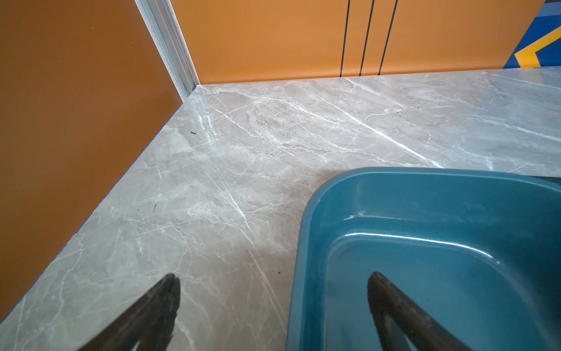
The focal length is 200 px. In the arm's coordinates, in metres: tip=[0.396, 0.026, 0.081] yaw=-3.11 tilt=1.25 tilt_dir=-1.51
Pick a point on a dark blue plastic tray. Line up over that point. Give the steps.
Dark blue plastic tray: at (458, 234)
Going straight down, the gripper lands at: (282, 317)
Gap right in the picture ≈ 0.137 m
Gap up in the picture ≈ 0.041 m
Picture right, in the arm's axes = (cos(yaw), sin(yaw)) = (cos(-3.11), sin(-3.11)) = (-1.000, -0.032)
Picture up, in the arm's axes = (-sin(yaw), cos(yaw)) = (0.032, -1.000)
Move = gap right * picture right + gap up * picture up = 0.137 * (-1.000, -0.032) + 0.041 * (0.032, -1.000) = (-0.136, -0.045) m
New position = tip + move = (0.396, 0.026) + (-0.136, -0.045) = (0.260, -0.019) m
Distance to move = sqrt((-0.136)^2 + (-0.045)^2) = 0.143 m
Lined up already (within 0.02 m)? 0.143 >= 0.02, so no
